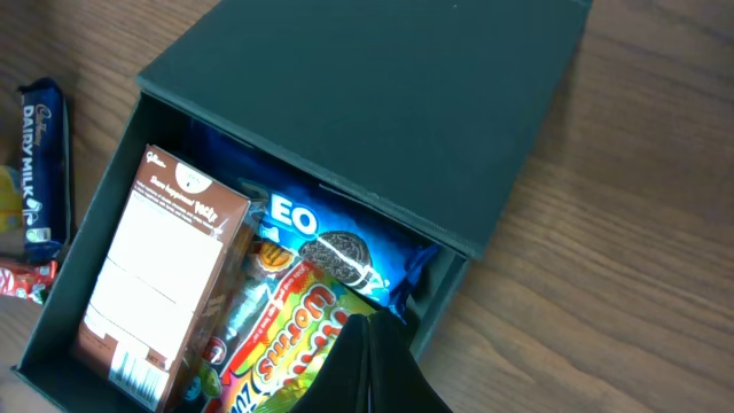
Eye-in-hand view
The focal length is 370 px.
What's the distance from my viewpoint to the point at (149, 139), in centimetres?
21.8 cm
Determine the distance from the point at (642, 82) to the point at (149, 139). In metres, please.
0.295 m
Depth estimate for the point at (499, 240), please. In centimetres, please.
23.4 cm
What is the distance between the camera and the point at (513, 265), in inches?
9.1 in
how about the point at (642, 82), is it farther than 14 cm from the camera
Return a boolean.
true
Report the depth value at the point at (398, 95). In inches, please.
7.7 in
